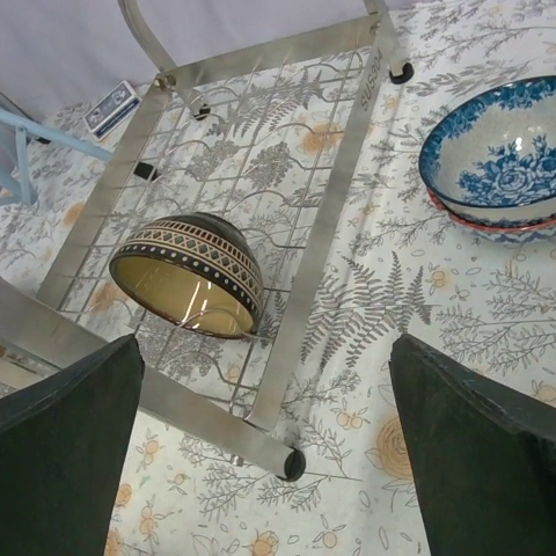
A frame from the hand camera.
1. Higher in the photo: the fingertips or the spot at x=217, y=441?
the fingertips
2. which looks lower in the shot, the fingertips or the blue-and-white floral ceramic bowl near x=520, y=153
the fingertips
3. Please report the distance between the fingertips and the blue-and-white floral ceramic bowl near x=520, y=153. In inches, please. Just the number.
11.5
